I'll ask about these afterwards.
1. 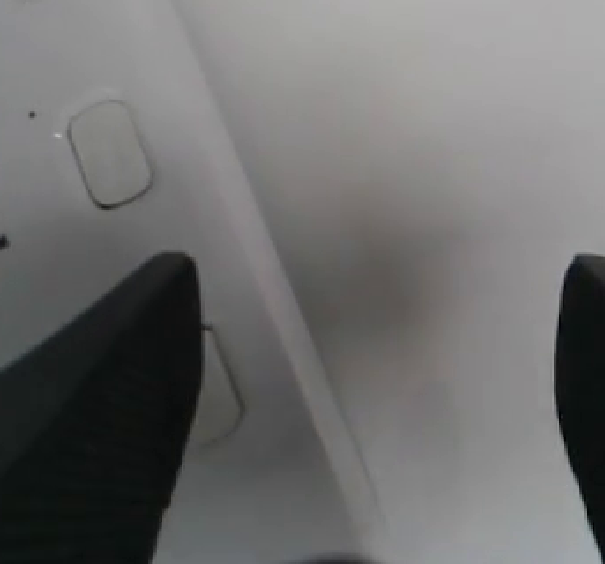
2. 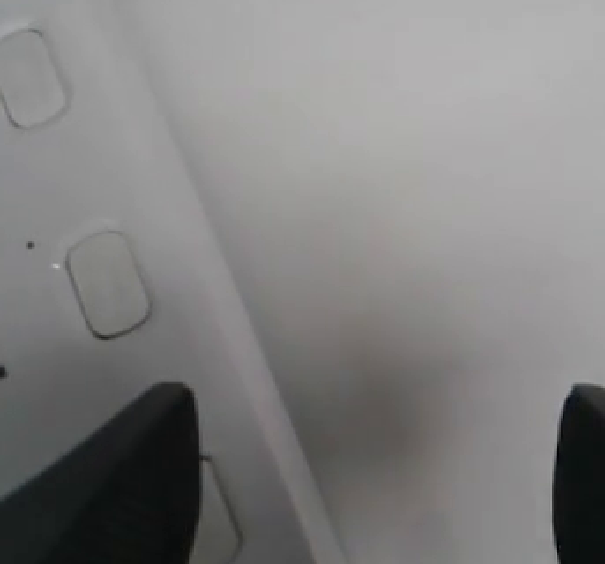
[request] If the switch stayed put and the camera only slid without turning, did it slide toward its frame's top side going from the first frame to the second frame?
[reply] yes
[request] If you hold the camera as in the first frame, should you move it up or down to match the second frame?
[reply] up
